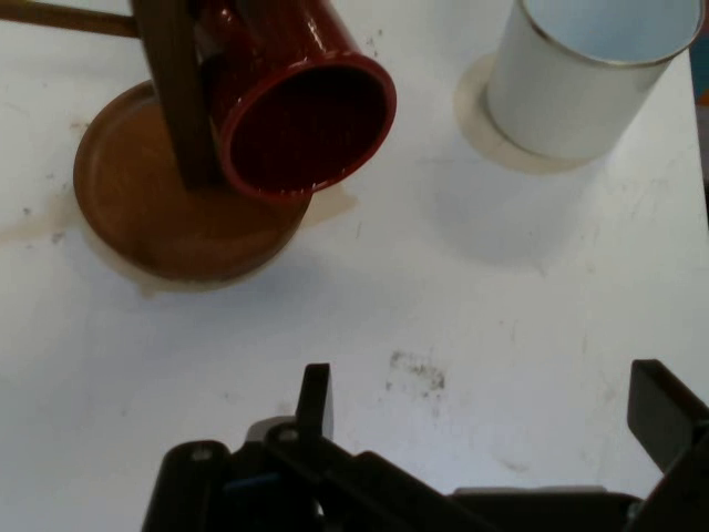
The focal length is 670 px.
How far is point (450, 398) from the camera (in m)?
0.38
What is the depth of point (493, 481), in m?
0.36
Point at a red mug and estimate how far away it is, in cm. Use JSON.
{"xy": [301, 105], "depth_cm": 41.5}
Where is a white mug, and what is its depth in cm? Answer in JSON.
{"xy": [579, 65], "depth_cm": 37.5}
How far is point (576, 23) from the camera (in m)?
0.39
